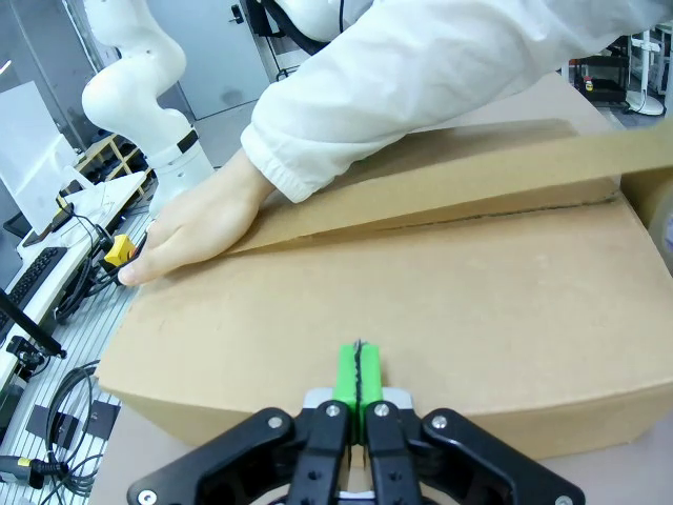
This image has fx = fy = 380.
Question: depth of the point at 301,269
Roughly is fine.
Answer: 215 mm

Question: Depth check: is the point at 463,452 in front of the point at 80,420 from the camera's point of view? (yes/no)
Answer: Yes

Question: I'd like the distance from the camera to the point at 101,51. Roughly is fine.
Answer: 2133 mm

